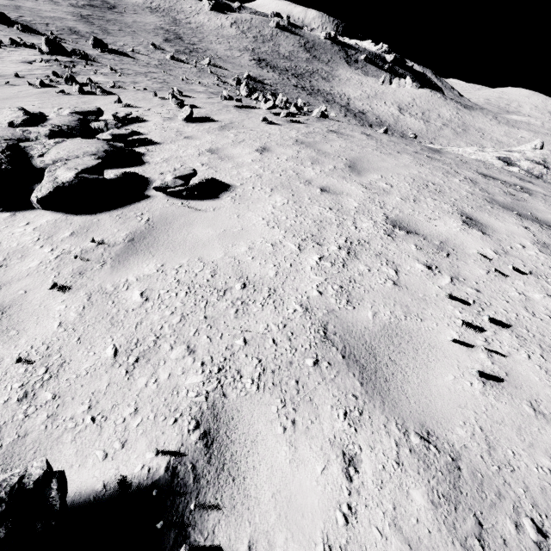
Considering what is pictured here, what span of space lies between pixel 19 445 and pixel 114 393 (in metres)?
0.48

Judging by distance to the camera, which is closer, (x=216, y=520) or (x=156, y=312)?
(x=216, y=520)

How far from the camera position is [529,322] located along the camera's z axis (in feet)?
7.47

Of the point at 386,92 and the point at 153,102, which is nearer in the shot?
the point at 153,102

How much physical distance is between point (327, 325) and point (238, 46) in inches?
3559

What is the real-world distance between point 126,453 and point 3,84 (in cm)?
1873

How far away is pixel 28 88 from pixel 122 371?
56.1 ft

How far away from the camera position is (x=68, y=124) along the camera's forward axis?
20.6 feet

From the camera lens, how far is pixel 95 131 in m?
7.00

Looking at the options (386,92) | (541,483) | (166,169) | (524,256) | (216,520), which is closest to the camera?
(216,520)

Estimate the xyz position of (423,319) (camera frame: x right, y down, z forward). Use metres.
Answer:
(1.22, 0.36, 2.27)

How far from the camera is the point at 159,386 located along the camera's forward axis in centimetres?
176

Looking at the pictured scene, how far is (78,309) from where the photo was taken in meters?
2.26

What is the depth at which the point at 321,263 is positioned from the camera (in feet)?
9.36

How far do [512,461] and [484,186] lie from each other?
17.1 ft

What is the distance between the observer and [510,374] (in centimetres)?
189

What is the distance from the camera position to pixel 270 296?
2.44m

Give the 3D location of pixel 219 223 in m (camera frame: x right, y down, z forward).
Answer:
(-0.70, -0.65, 3.45)

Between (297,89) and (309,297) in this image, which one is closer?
(309,297)

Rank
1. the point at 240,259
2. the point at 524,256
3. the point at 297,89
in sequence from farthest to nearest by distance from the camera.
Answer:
1. the point at 297,89
2. the point at 524,256
3. the point at 240,259

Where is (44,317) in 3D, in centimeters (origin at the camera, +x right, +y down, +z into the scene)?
(-183, 33, 219)

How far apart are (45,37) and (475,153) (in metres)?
33.4

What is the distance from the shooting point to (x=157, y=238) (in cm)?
314
